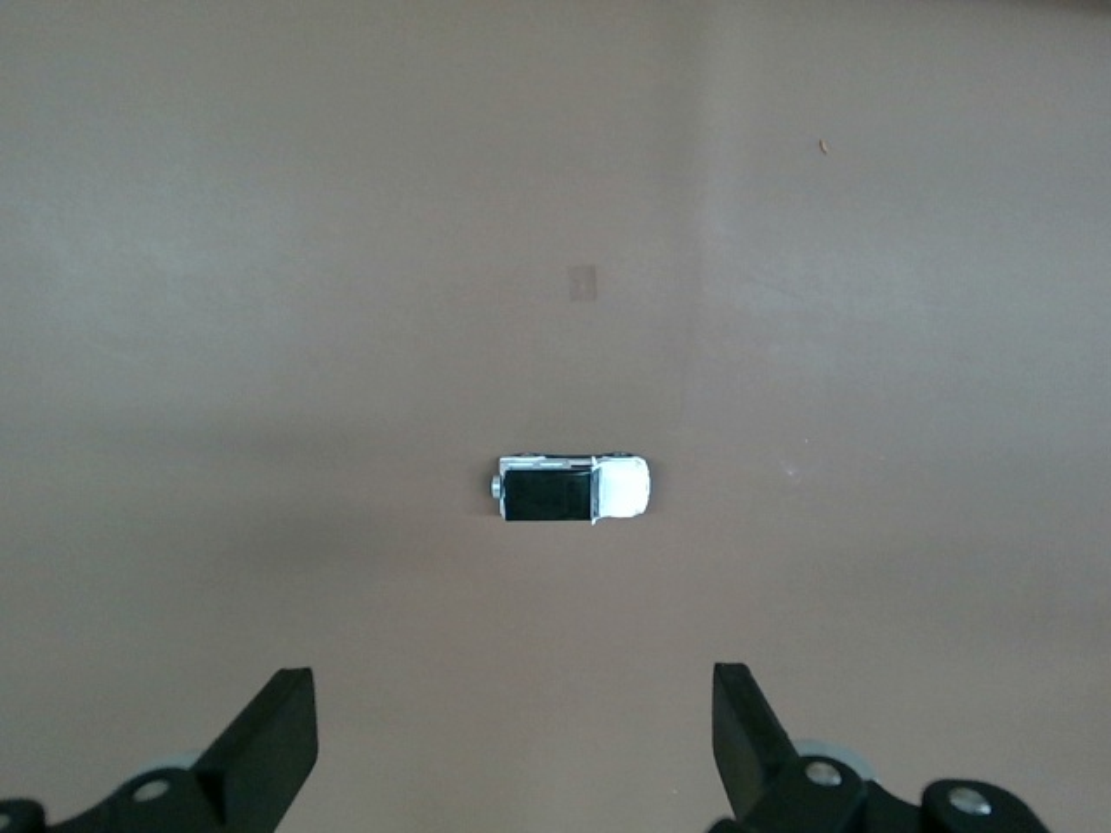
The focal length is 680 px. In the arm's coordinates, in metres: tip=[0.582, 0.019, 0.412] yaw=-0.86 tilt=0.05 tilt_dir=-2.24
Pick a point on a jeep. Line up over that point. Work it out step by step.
Jeep: pixel (575, 490)
Where the gripper would land: (544, 430)
Error right in the picture ≈ 0.024 m
Error up in the picture ≈ -0.043 m
Picture right, in the arm's axes = (cos(yaw), sin(yaw)) = (cos(-0.86), sin(-0.86)) = (0.652, -0.758)
Picture up, in the arm's axes = (-sin(yaw), cos(yaw)) = (0.758, 0.652)
Move = error right × picture right + error up × picture up = 0.024 × (0.652, -0.758) + (-0.043) × (0.758, 0.652) = (-0.017, -0.046) m
Goal = tip + move = (0.582, 0.019) + (-0.017, -0.046) = (0.565, -0.027) m
Length of the move = √((-0.017)² + (-0.046)²) = 0.049 m
Lined up before the move (within 0.02 m)? 0.049 ≥ 0.02, so no
